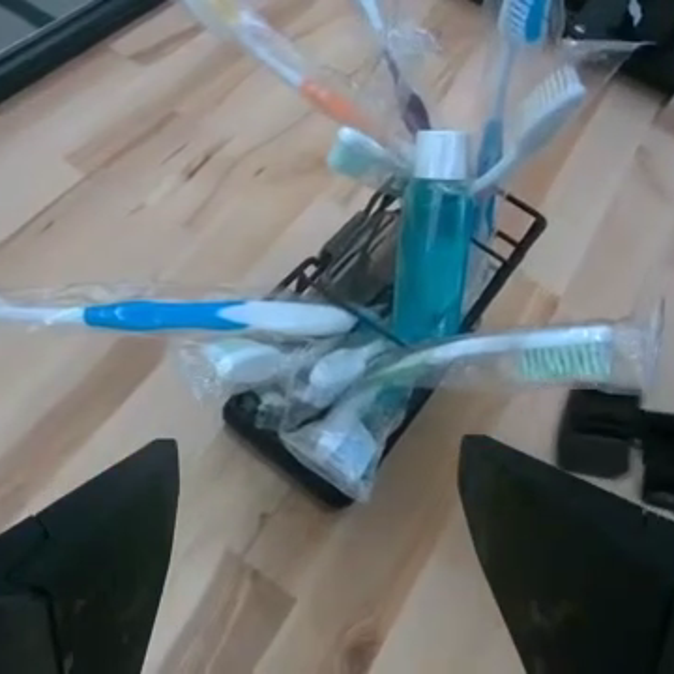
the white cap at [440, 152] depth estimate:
259 mm
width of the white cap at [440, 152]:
22 mm
